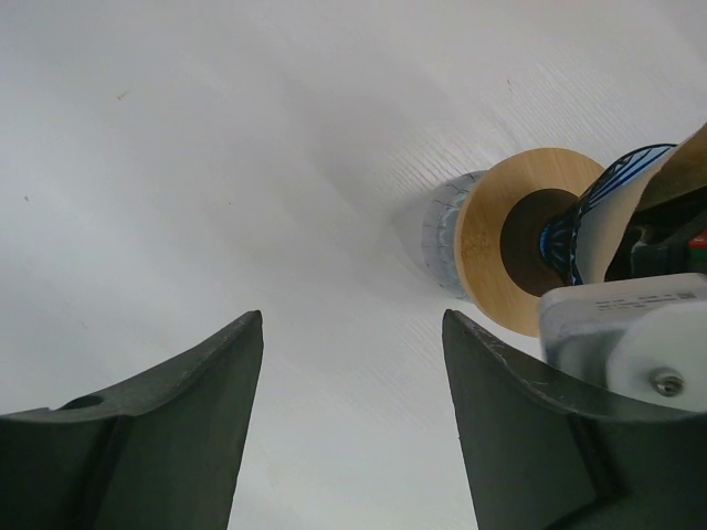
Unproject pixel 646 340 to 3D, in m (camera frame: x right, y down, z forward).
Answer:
(0.060, 0.015, 0.089)

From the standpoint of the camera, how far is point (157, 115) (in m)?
0.331

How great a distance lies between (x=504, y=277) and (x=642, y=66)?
0.900 ft

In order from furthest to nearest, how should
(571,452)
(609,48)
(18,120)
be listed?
1. (609,48)
2. (18,120)
3. (571,452)

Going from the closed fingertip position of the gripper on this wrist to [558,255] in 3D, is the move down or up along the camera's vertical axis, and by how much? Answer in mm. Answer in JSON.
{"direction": "up", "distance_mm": 25}

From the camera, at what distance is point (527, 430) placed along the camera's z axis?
0.256ft

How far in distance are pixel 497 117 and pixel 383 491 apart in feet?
1.112

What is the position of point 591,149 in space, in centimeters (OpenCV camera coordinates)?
(20.9, -10.6, 38.2)

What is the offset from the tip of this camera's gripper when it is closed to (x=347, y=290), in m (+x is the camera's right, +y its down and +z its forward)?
(-0.006, 0.001, 0.210)

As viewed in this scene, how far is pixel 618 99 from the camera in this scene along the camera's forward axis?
1.255 ft

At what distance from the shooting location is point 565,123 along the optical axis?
37.7cm

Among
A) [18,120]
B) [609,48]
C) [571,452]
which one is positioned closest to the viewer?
[571,452]

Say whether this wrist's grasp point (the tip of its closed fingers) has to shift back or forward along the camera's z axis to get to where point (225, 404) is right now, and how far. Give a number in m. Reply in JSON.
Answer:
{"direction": "back", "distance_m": 0.040}

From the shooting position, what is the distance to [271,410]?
35.7cm

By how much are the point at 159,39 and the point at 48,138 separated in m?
0.113

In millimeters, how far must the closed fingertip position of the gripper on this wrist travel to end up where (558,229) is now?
144

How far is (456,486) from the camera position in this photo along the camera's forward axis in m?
0.385

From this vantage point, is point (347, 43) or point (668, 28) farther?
point (668, 28)

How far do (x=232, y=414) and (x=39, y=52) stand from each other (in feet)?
1.142

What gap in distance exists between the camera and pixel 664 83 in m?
0.388

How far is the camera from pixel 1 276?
0.322m

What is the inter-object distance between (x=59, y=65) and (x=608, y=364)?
1.303ft

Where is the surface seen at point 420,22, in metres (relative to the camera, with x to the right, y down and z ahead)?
(0.052, -0.203, 0.354)

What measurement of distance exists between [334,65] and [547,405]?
337mm

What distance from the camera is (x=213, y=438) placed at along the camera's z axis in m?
0.100

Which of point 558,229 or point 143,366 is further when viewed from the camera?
point 143,366

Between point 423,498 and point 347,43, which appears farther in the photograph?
point 423,498
